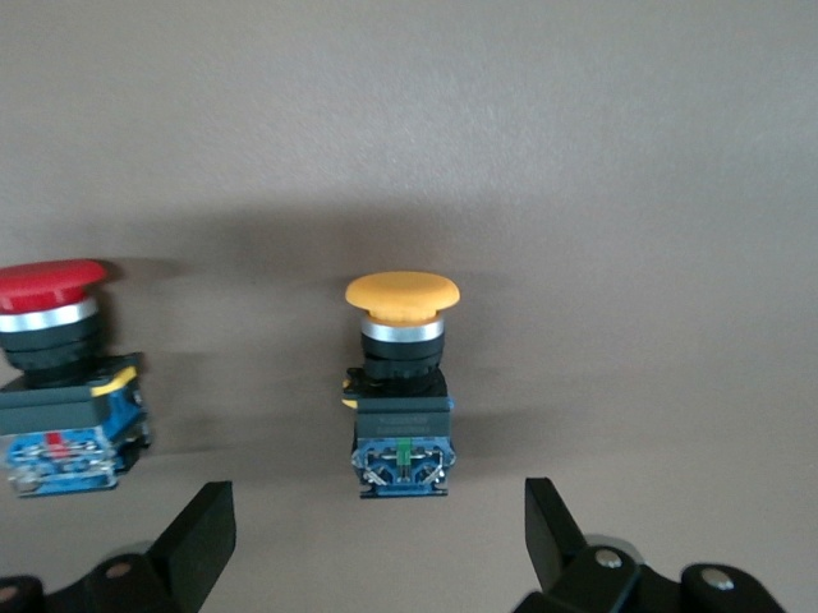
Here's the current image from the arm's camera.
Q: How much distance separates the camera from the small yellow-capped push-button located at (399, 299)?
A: Maybe 16.4 centimetres.
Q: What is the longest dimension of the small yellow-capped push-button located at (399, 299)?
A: About 3.9 centimetres, I think.
